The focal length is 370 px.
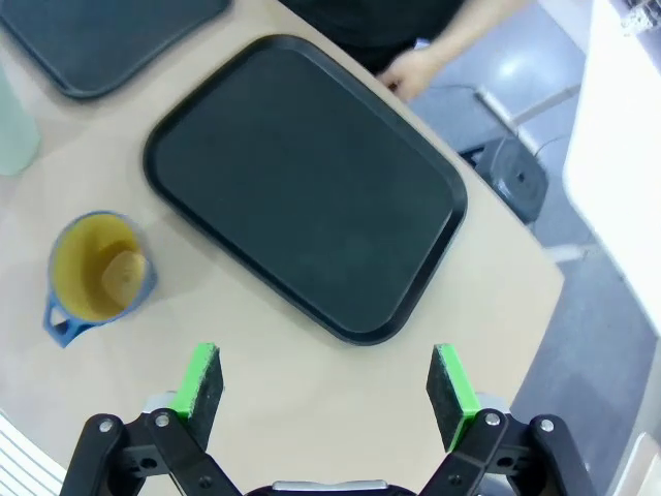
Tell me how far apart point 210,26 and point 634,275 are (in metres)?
0.94

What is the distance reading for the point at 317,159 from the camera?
1.355ft

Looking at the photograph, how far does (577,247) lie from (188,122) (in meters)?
0.93

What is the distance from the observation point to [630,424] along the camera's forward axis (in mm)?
1966

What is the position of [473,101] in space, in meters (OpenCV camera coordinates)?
(0.726, -0.792, 1.702)

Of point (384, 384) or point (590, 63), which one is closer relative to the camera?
point (384, 384)

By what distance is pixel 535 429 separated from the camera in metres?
0.09

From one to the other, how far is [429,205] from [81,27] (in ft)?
1.67

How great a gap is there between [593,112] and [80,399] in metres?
1.05

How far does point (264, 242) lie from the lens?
38.1cm

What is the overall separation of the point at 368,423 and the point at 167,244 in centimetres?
29.1

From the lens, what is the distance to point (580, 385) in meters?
1.75

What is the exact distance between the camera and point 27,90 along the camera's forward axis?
1.004 ft

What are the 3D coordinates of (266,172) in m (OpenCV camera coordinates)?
(-0.069, -0.092, 0.391)

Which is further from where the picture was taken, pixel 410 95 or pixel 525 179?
pixel 525 179

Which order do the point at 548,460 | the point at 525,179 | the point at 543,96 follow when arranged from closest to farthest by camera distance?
1. the point at 548,460
2. the point at 525,179
3. the point at 543,96

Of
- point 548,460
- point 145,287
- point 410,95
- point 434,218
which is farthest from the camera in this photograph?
point 410,95

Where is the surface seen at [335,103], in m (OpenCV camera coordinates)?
(0.005, -0.187, 0.431)

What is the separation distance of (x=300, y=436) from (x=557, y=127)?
2.32m

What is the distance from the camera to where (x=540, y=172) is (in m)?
1.22

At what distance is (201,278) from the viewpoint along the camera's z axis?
36.0 cm

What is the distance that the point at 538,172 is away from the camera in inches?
47.73

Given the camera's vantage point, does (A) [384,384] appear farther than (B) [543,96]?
No
